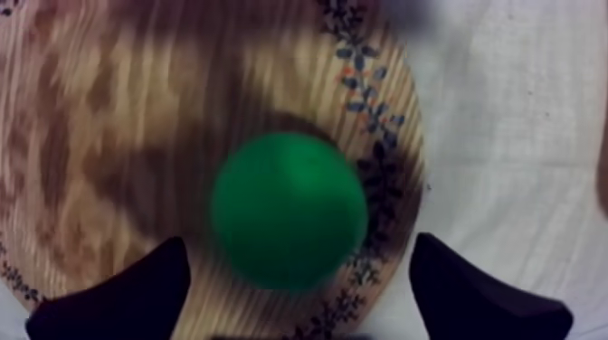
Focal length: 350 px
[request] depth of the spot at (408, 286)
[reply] The spot at (408, 286) is at a depth of 198mm.
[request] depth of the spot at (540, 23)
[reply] The spot at (540, 23) is at a depth of 160mm.
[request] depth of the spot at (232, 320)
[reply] The spot at (232, 320) is at a depth of 192mm.
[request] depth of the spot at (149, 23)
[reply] The spot at (149, 23) is at a depth of 147mm.
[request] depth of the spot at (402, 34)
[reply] The spot at (402, 34) is at a depth of 159mm.
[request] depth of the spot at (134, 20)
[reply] The spot at (134, 20) is at a depth of 146mm.
